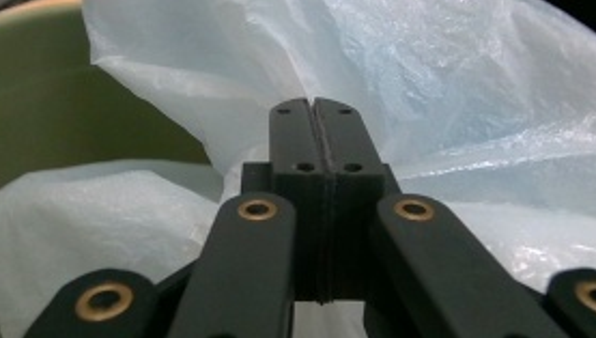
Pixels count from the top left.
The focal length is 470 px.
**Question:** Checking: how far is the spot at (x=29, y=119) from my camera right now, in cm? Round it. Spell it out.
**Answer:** twenty-one centimetres

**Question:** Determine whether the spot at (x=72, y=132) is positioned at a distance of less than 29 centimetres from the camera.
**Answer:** yes

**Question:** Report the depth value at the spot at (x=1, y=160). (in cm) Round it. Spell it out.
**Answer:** twenty centimetres

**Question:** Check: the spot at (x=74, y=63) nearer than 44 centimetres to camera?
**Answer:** yes

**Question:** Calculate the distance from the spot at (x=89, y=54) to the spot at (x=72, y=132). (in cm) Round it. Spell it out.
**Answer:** four centimetres

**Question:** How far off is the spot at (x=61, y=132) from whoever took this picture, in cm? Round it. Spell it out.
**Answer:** twenty-two centimetres

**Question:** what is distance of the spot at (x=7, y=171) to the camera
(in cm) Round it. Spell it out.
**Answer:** twenty-one centimetres

